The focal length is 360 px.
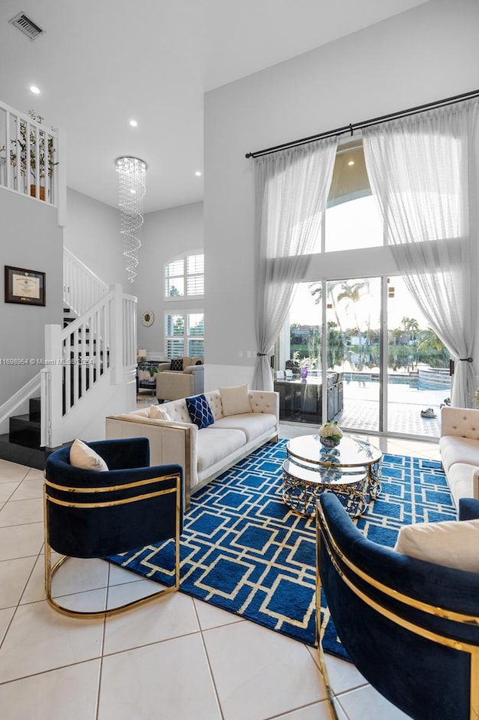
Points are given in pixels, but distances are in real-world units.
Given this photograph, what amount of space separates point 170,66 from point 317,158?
2592mm

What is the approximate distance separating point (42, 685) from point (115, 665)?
0.93 ft

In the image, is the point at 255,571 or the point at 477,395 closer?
the point at 255,571

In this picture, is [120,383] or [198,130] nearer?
[120,383]

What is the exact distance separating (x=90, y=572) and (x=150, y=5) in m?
6.02

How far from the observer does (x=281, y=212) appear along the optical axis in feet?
18.2

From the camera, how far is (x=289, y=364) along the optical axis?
19.7 ft

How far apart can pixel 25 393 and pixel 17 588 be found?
11.1ft

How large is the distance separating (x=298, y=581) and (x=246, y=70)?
6860mm

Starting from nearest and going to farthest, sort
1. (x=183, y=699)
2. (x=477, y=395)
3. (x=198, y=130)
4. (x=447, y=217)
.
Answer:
(x=183, y=699)
(x=477, y=395)
(x=447, y=217)
(x=198, y=130)

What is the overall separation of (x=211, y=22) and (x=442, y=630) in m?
6.36

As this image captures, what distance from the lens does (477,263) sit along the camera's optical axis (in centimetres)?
434

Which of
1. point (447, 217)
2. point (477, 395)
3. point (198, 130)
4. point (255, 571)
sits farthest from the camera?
point (198, 130)

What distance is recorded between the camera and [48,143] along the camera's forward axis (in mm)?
5317

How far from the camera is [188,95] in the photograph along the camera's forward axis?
6.09 metres

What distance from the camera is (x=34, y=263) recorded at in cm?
506

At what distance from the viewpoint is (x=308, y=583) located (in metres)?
2.09

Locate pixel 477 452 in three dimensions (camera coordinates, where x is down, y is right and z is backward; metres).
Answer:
(0.80, 2.05, -3.09)

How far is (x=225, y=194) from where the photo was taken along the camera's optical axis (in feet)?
20.0

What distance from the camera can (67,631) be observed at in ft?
5.75

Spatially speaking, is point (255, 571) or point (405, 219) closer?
point (255, 571)

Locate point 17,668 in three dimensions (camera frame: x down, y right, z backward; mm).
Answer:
(1335, -961, -1545)

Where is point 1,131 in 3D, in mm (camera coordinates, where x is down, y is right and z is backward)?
(-3114, -3246, -4910)
